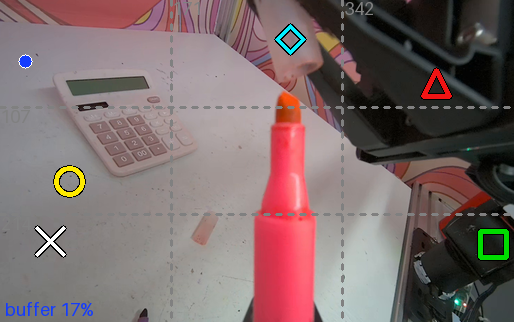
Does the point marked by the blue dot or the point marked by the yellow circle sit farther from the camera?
the point marked by the blue dot

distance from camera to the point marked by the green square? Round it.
~25 centimetres

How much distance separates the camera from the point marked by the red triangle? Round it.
~7 centimetres

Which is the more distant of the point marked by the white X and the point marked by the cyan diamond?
the point marked by the white X

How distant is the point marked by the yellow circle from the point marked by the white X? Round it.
~7 centimetres

